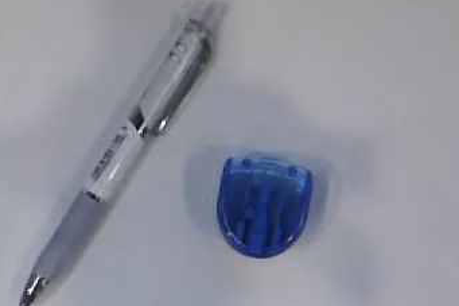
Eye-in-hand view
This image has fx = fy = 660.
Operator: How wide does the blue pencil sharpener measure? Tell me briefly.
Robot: 0.036 metres, roughly.
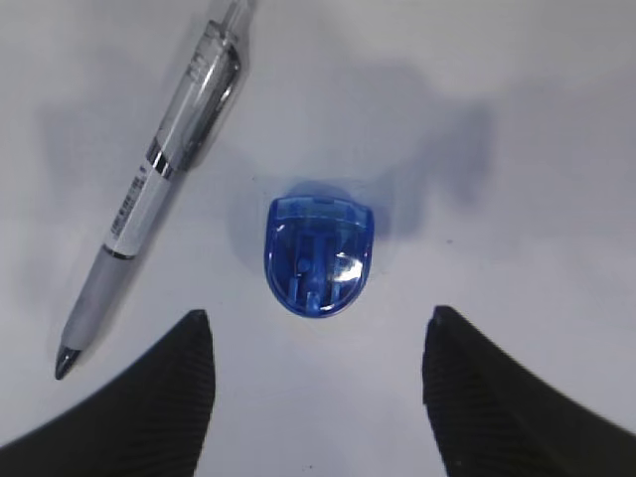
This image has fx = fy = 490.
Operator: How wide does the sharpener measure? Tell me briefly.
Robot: 0.036 metres, roughly.
